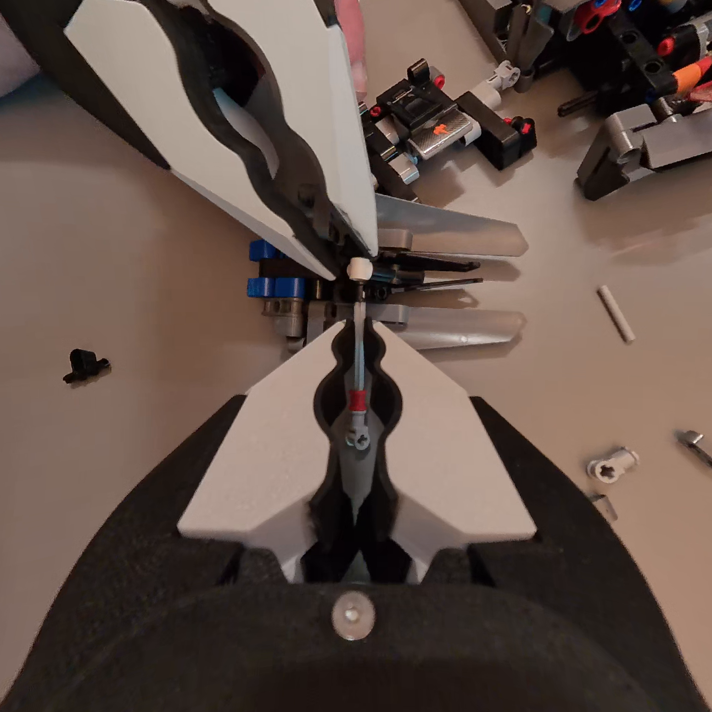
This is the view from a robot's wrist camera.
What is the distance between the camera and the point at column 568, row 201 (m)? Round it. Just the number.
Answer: 0.16
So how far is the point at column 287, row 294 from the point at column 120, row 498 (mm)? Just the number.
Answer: 125
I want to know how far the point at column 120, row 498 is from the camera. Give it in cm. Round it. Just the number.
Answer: 17
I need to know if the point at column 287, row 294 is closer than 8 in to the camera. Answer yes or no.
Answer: yes
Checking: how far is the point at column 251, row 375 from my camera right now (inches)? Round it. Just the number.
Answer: 7
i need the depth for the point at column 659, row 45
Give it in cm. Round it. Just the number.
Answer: 14
